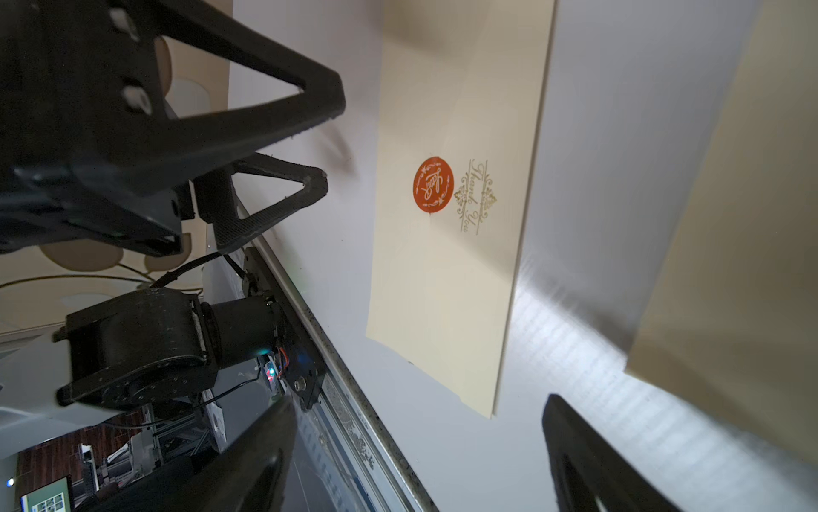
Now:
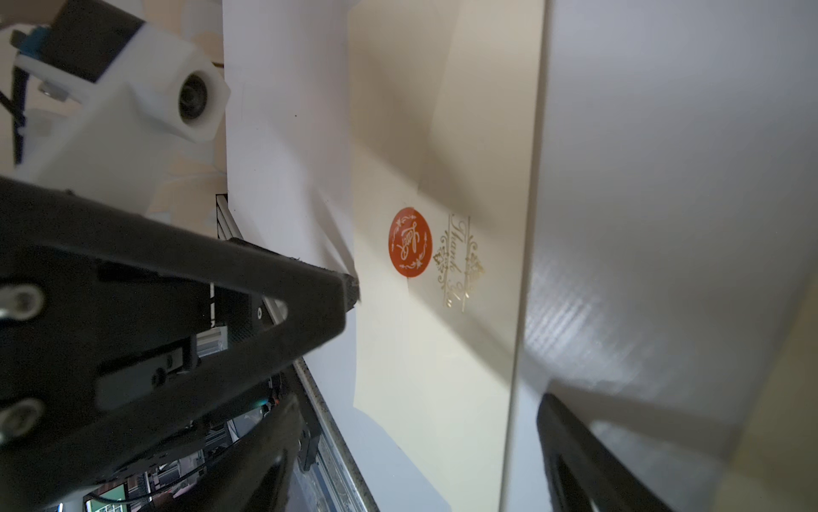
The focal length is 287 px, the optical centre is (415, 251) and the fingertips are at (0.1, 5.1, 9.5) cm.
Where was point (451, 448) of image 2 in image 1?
[458, 346]
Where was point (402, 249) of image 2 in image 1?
[426, 191]
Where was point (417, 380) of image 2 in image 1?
[432, 297]
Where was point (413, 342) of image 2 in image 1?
[431, 266]
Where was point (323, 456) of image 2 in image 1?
[327, 393]
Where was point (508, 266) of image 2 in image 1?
[515, 194]
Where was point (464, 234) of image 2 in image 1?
[482, 174]
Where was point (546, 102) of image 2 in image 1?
[549, 73]
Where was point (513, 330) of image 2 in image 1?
[516, 242]
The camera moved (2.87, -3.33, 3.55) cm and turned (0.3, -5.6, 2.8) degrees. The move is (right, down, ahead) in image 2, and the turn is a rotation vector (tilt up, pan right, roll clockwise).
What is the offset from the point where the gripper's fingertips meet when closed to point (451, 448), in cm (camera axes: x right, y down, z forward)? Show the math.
Match in image 1: (458, 346)
Lens distortion: small
With the camera's turn undone = (458, 346) rotated by (-0.3, 5.6, -2.8) degrees = (492, 347)
Parallax in y = 347 - 448 = -101 px
Pixels from centre = 347 - 251 = 96 px
Depth = (focal length · move down - pixels from centre · move ahead) / parallax = (287 · (-3.33) - 96 · 3.55) / (-101) = (-955.71 - 340.8) / (-101) = -1296.51 / (-101) = 12.8 cm
Right of the camera ≈ 1.6 cm
Down from the camera ≈ 8.2 cm
From the fingertips = (right, down, depth) - fingertips = (1.6, 8.2, 12.8) - (0.1, 5.1, 9.5) = (1.5, 3.1, 3.3) cm
Between the fingers? no
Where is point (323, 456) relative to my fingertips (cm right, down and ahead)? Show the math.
Match in image 1: (327, 393)
Lens distortion: small
With the camera's turn undone = (327, 393) rotated by (-0.3, 5.6, -2.8) degrees = (364, 395)
Parallax in y = 395 - 456 = -61 px
Pixels from centre = 395 - 251 = 144 px
Depth = (focal length · move down - pixels from centre · move ahead) / parallax = (287 · (-3.33) - 144 · 3.55) / (-61) = (-955.71 - 511.2) / (-61) = -1466.91 / (-61) = 24.0 cm
Right of the camera ≈ -7.8 cm
Down from the camera ≈ 16.0 cm
From the fingertips = (right, down, depth) - fingertips = (-7.8, 16.0, 24.0) - (0.1, 5.1, 9.5) = (-7.9, 10.9, 14.5) cm
Between the fingers? no
